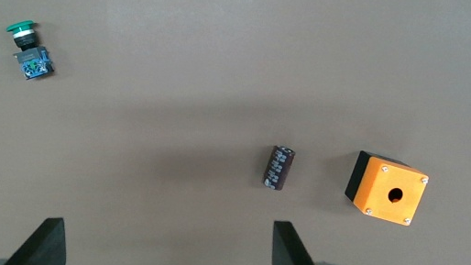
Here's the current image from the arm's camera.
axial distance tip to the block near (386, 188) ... 0.319 m.
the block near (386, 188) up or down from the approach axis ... Down.
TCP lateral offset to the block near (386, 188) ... Right by 0.282 m.
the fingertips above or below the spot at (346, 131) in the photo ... Below.
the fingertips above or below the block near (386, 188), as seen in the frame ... Below.
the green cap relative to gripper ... Left by 0.225 m, up by 0.124 m, forward by 0.343 m.
